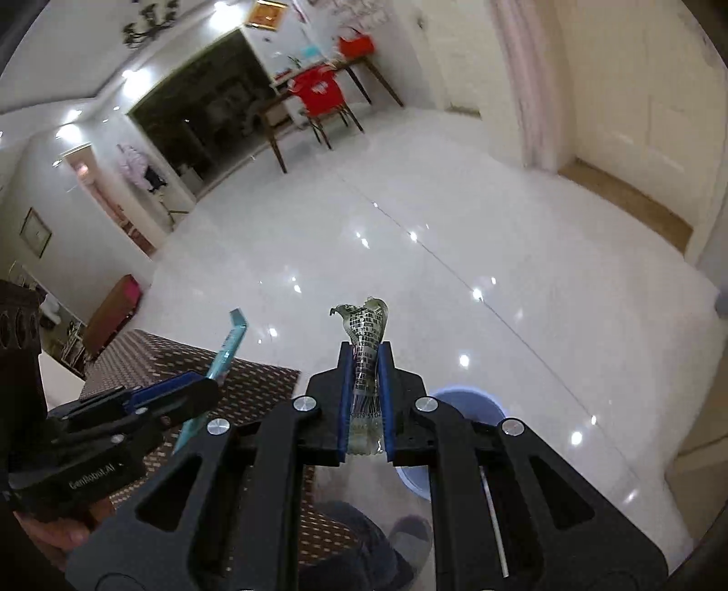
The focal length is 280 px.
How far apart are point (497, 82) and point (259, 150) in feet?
12.86

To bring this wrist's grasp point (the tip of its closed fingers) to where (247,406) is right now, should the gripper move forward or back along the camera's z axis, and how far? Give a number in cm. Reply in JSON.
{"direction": "forward", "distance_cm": 17.2}

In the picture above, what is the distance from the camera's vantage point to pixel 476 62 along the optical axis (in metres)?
0.97

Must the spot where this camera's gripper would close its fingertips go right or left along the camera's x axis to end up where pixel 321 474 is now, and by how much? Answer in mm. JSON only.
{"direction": "left", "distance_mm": 143}

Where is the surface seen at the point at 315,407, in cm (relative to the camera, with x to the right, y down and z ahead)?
(-1.4, 3.5, 7.2)

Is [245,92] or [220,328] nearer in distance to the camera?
[220,328]

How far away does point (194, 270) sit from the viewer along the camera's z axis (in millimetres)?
2096

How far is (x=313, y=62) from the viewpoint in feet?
10.17

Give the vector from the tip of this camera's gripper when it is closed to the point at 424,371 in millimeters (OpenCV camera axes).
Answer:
(190, 253, 721)

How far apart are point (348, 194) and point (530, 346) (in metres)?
1.41

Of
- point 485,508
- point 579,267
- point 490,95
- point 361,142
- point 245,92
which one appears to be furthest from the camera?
point 245,92

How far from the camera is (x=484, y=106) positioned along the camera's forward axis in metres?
1.17

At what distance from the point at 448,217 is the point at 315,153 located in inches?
73.57

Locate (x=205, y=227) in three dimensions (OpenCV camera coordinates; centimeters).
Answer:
(-174.1, -58.7, 269.0)

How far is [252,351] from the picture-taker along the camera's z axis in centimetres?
121.8

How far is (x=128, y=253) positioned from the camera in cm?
231.3

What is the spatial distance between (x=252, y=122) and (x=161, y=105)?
1797 millimetres

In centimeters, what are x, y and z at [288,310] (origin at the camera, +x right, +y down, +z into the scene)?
(-36.1, 14.0, 128.8)

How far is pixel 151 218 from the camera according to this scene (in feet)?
9.96

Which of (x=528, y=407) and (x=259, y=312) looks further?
(x=259, y=312)

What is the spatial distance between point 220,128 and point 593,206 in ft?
17.21

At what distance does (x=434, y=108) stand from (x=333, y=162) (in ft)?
3.54

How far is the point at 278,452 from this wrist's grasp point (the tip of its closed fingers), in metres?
0.08

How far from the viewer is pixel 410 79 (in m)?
2.11

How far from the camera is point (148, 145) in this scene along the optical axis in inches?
109.87

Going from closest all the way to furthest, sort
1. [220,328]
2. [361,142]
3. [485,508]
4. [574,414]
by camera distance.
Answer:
1. [485,508]
2. [574,414]
3. [220,328]
4. [361,142]

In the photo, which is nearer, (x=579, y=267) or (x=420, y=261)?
(x=579, y=267)
